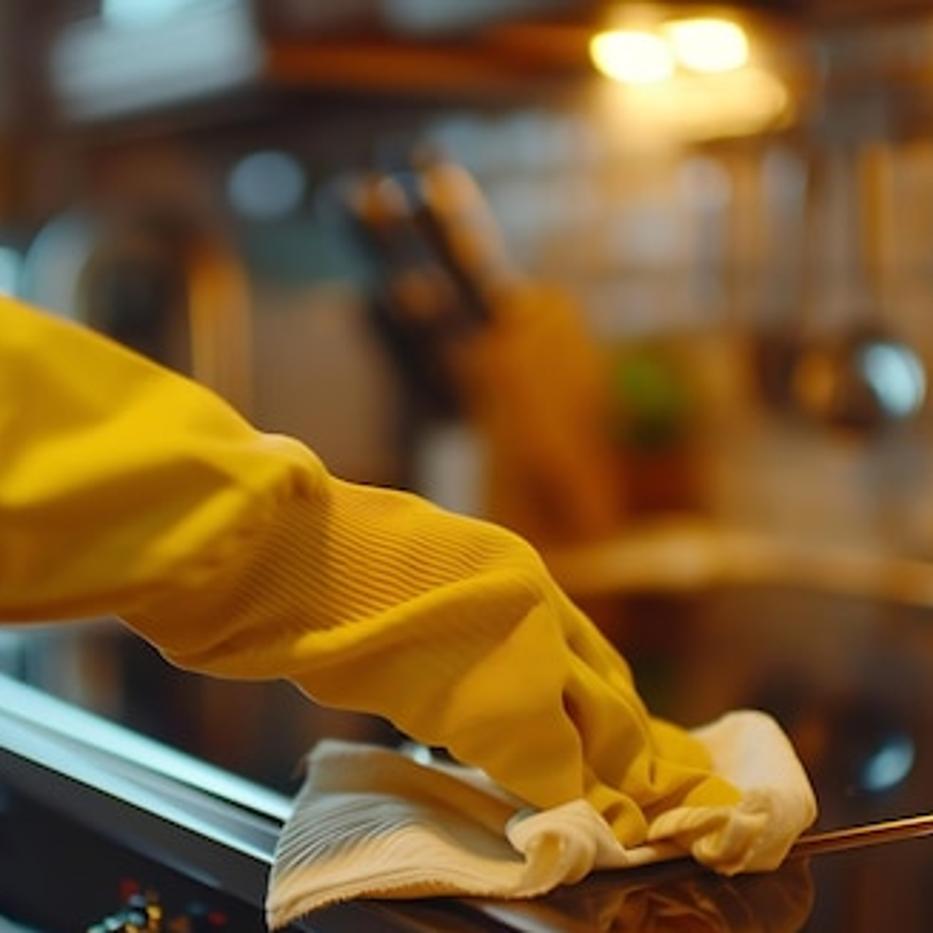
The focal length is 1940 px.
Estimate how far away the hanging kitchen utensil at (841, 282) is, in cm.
138.9
